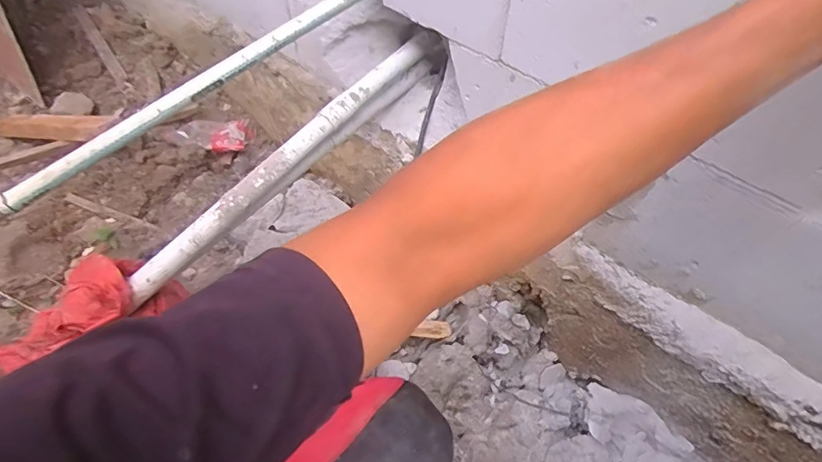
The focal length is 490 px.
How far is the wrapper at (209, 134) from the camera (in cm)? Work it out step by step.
Edge pixels: (176, 133), (252, 133)
Physical span ≈ 17.9 cm
Apparent span = 252 - 176 = 76 px
Depth = focal length · physical span / apparent span = 490 · 17.9 / 76 = 115.4 cm
